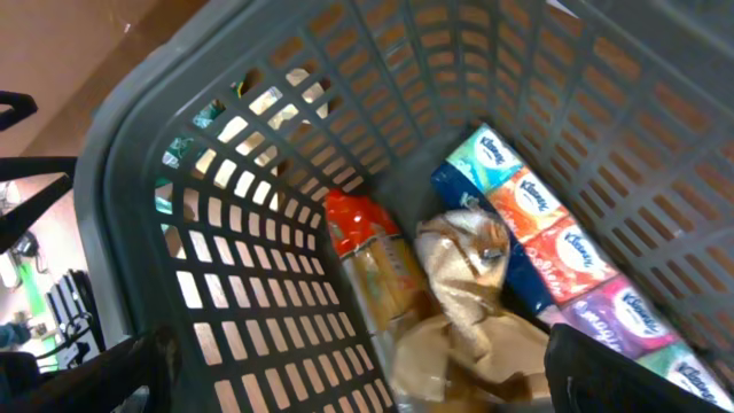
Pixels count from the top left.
**Question:** Between point (432, 123) and point (281, 54), what's the distance? Answer in metres.
**Answer:** 0.176 m

**Question:** distance camera point (570, 306)
Answer in metres.
**Answer:** 0.282 m

**Question:** What's the z-distance of point (432, 123) from the camera? Answer in metres.
**Answer:** 0.380 m

